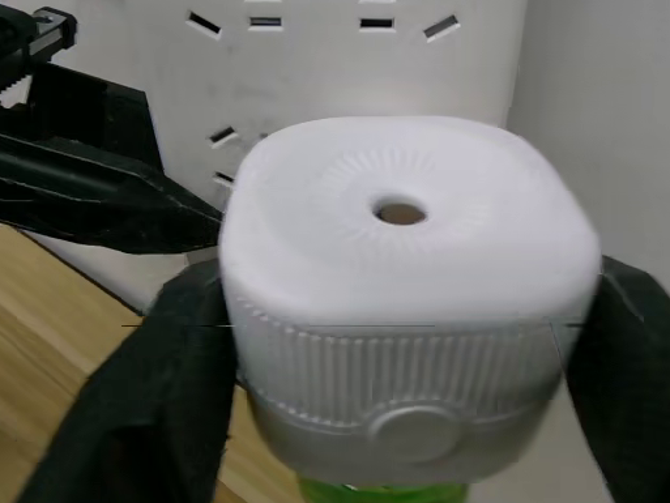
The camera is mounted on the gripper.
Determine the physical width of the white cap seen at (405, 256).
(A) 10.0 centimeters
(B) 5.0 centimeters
(B) 5.0 centimeters

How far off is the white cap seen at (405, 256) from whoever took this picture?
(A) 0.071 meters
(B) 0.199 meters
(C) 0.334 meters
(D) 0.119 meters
(A) 0.071 meters

